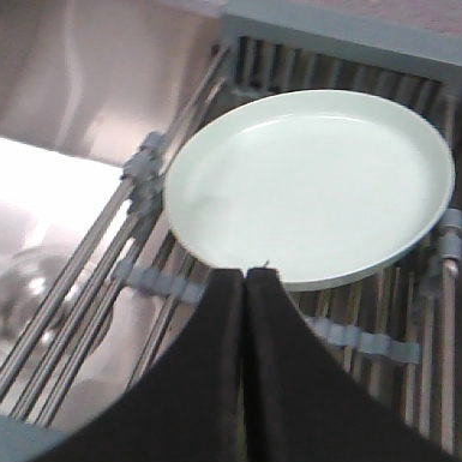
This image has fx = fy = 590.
Is the width of the plate located at column 315, row 185 above 40 cm?
A) Yes B) No
B) No
